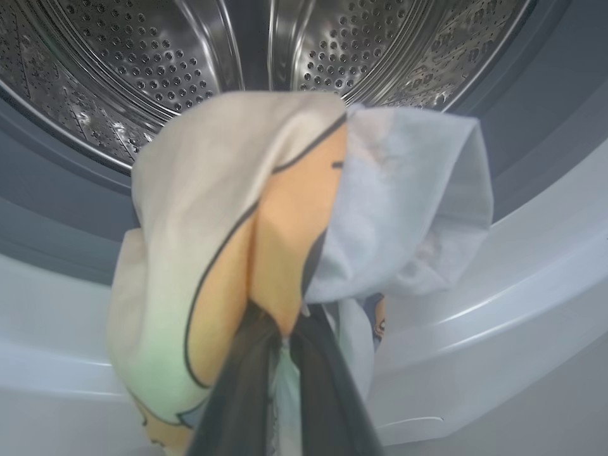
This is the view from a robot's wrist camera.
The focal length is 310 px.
I'd like the distance from the camera to the point at 256,32.
1: 33.7 cm
2: 15.4 cm
1

Along the viewing direction, how far away is the point at 257,24?
1: 10.4 cm
2: 33.2 cm
3: 18.6 cm
2

Report the depth value at the point at 26,379.
1: 81.4 cm
2: 24.9 cm
3: 13.8 cm
4: 45.0 cm
3

How much is the distance from the point at 26,379 to the point at 341,76?
1: 12.4 cm
2: 39.2 cm
3: 22.0 cm
4: 69.6 cm
2

dist the point at 263,60 to the point at 257,24?
1: 2.4 cm
2: 9.2 cm
3: 3.7 cm
4: 5.8 cm
3

I want to know how far the point at 320,54 is from the point at 315,64.
1: 1.3 cm
2: 2.6 cm
3: 5.3 cm
4: 10.7 cm
1

Camera-to-point at 341,76 range?
1: 151.0 cm
2: 19.0 cm
3: 37.9 cm
4: 75.7 cm
3

How far away from the viewer does the point at 263,60 sit?
1: 18.0 cm
2: 35.6 cm
3: 9.1 cm
4: 70.4 cm
2

